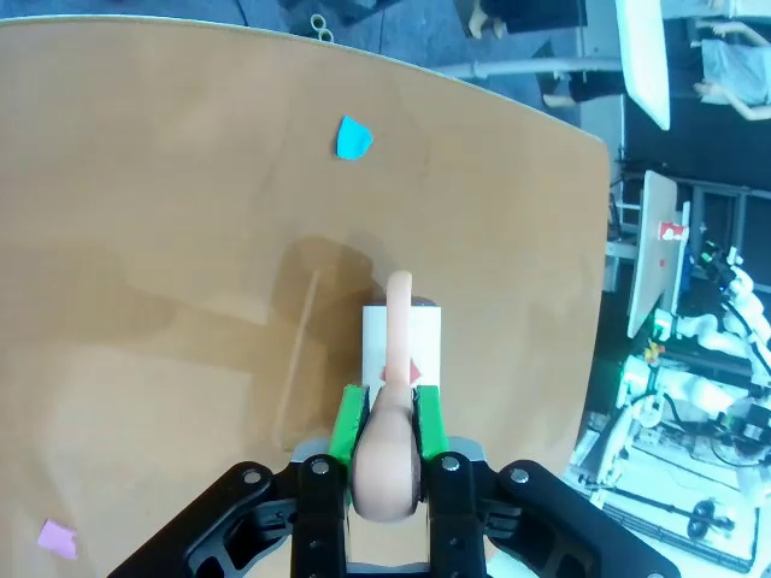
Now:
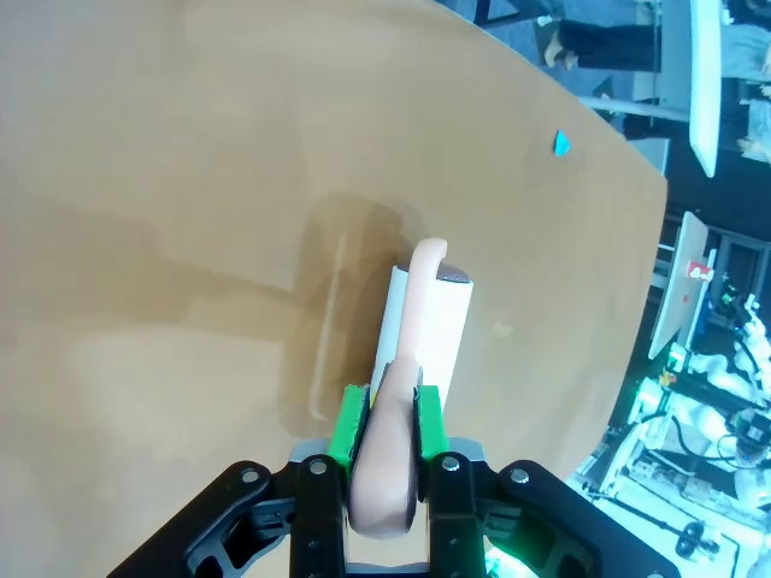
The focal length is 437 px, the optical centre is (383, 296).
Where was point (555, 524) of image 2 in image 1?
on the gripper
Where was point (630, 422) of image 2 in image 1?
[619, 405]
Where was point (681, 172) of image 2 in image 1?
[640, 127]
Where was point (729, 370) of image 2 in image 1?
[720, 330]
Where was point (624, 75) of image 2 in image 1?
[561, 32]
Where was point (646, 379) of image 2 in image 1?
[630, 358]
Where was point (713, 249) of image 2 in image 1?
[686, 202]
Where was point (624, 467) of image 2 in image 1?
[622, 450]
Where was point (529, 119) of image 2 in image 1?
[255, 113]
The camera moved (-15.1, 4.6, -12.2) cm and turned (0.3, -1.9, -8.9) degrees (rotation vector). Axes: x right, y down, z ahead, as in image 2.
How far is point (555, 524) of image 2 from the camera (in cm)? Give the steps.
Same point in image 1: it moves with the camera, so can't triangulate
Estimated depth ≈ 8.6 cm
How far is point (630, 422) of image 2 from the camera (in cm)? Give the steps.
Same point in image 1: (619, 405)
Lens distortion: too large to triangulate
Estimated depth ≈ 161.8 cm
